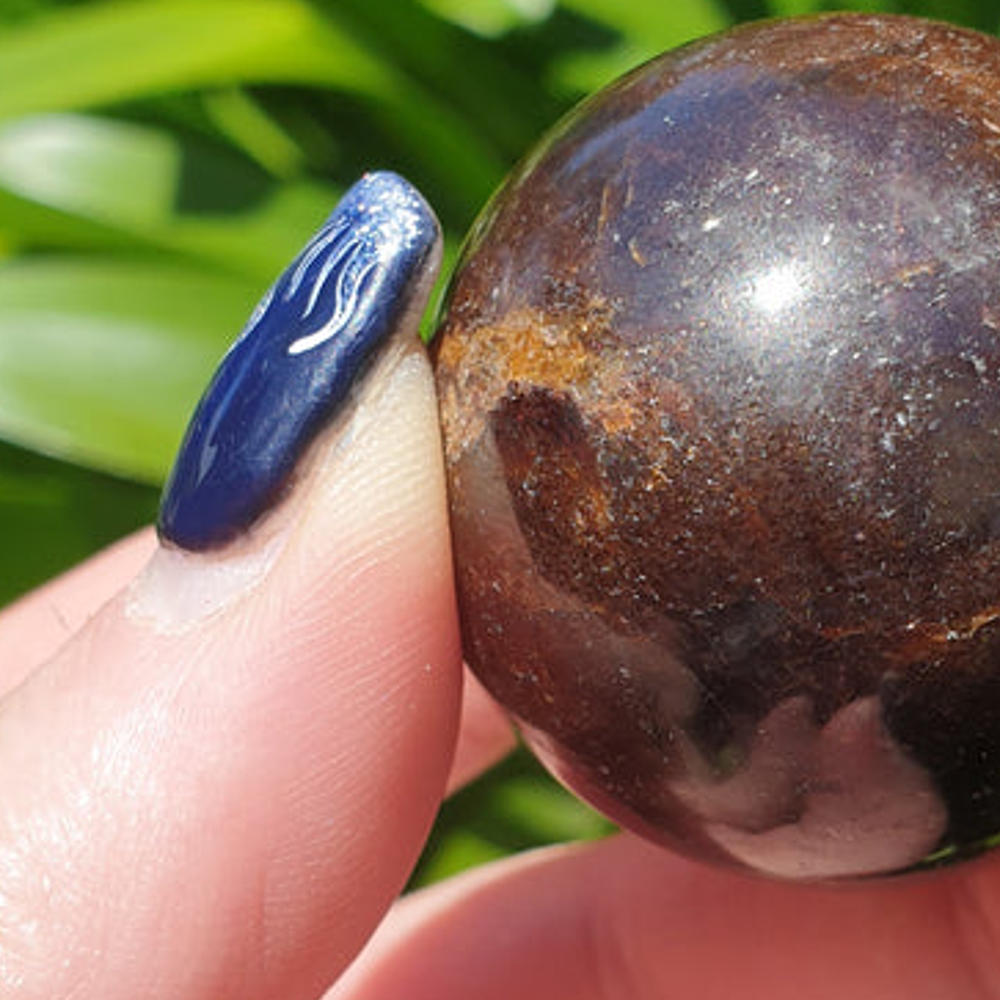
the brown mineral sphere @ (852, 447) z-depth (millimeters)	111
